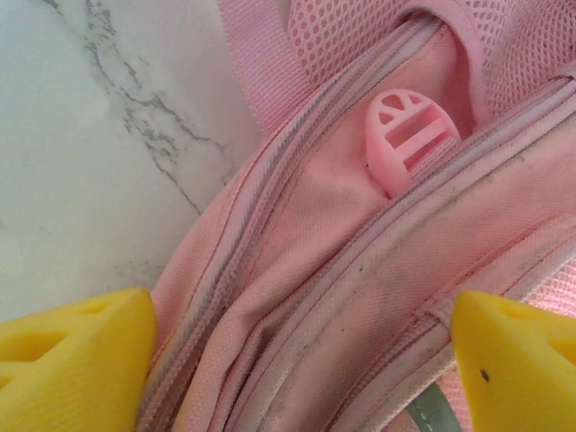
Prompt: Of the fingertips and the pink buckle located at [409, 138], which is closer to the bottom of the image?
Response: the fingertips

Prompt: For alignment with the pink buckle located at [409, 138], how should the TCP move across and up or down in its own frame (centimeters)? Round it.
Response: right: 3 centimeters and up: 3 centimeters

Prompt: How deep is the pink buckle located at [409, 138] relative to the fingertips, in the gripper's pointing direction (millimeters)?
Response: 38 millimeters

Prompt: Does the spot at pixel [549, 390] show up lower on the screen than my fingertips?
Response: yes

